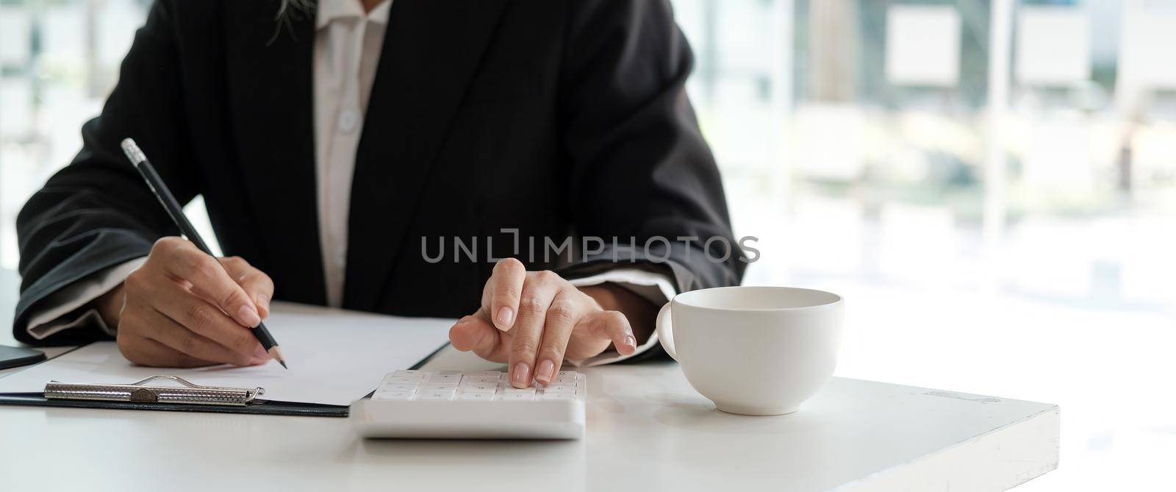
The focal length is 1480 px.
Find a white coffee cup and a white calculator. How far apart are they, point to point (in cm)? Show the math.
White coffee cup: at (754, 345), depth ≈ 75.6 cm
White calculator: at (472, 407), depth ≈ 73.0 cm
Gap across the image ≈ 14.5 cm
Depth gap = 75.6 − 73.0 = 2.6 cm
Total distance = √(gap across the image² + depth gap²) = √(14.5² + 2.6²) = 14.7 cm
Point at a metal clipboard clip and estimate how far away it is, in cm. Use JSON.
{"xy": [153, 392], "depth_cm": 81.1}
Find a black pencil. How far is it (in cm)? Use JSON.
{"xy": [188, 231], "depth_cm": 94.1}
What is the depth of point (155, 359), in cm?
90.6
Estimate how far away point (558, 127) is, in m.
1.227
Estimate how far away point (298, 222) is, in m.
1.244
